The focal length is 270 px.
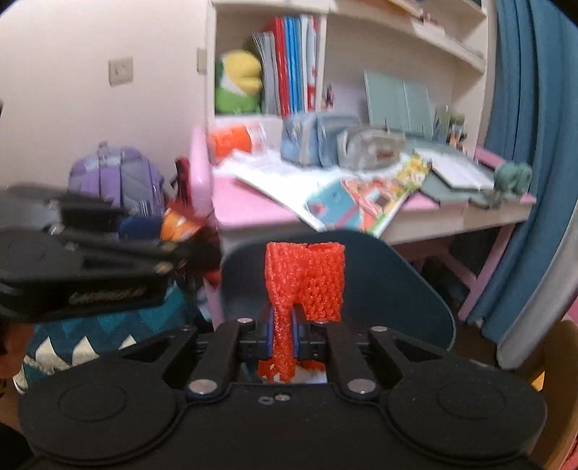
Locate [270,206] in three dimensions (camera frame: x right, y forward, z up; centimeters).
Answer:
(-2.1, 39.9, 6.0)

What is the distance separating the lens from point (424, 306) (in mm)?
271

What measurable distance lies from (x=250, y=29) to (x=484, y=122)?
987 millimetres

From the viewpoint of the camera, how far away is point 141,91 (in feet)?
2.092

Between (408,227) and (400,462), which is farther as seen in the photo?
(408,227)

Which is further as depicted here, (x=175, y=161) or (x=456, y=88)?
(x=456, y=88)

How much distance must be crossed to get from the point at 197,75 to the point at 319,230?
2.226 ft

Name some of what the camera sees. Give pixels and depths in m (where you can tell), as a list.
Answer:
- zigzag blanket (90, 336): 0.535 m
- purple backpack (116, 181): 0.651 m
- red foam fruit net (307, 278)
- pink desk (246, 206): 0.392 m
- wrapper (181, 224)

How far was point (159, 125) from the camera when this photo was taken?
0.716 meters

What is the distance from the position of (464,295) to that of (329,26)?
1.296m

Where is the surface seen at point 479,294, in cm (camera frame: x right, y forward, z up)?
(89.6, 98.3, -22.2)

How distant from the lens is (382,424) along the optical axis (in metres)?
0.043

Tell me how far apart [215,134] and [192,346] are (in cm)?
53.8

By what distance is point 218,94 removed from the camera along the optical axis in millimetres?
585

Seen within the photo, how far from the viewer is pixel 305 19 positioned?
0.476 m

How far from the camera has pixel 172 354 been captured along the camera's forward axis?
6.8cm

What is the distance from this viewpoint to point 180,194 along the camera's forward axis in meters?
0.667

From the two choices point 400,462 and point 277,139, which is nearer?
point 400,462
